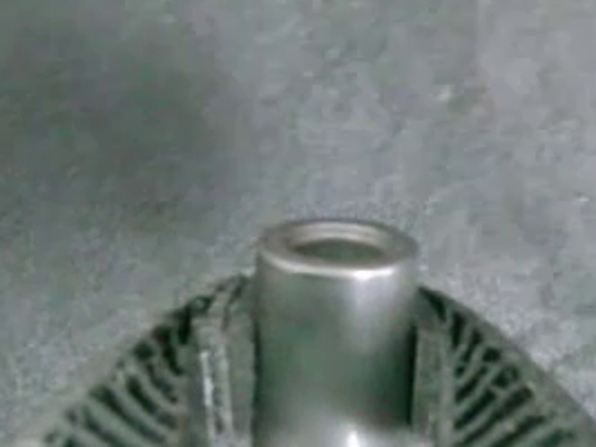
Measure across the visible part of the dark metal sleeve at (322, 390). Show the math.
True size ≈ 1.9 cm
Edge pixels: (254, 387), (410, 395)
Size in the image = √((410 - 254)² + (395 - 387)²) = 156 px
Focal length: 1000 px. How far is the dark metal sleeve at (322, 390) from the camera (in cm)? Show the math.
Depth = focal length × true size / size in the image = 1000 × 1.9 / 156 = 12.2 cm
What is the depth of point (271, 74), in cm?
16.6
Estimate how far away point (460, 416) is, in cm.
10.4
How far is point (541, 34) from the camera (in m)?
0.160
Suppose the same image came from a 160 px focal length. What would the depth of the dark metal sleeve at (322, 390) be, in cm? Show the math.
Depth = focal length × true size / size in the image = 160 × 1.9 / 156 = 1.9 cm
